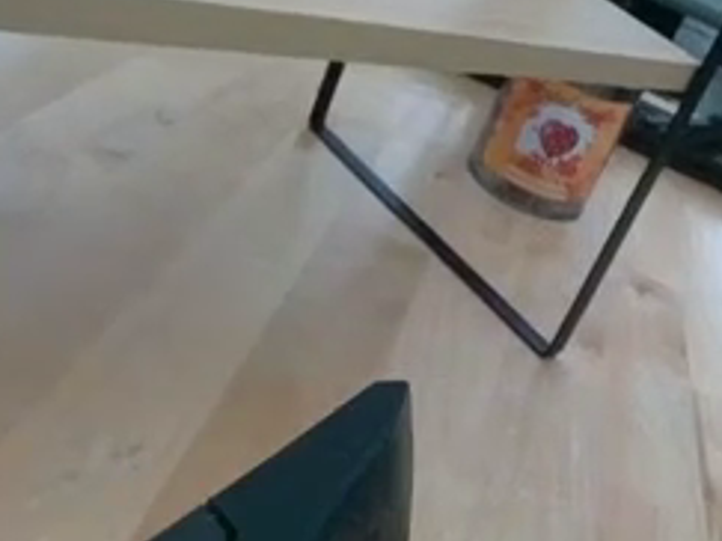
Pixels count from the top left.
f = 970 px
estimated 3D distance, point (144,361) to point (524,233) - 25 centimetres
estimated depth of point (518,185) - 55 centimetres
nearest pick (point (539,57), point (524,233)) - point (539,57)
